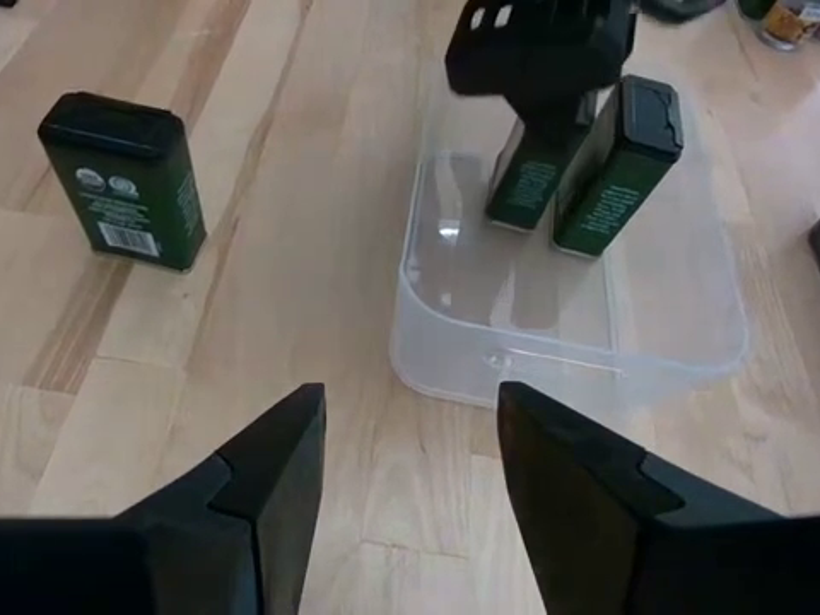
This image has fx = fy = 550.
Input: Measure how far the held tin seen at (525,178) is from the gripper's fingertips. Report lengths in centimeters. No need to be exact.
Output: Distance from the fingertips to the held tin seen at (525,178): 22cm.
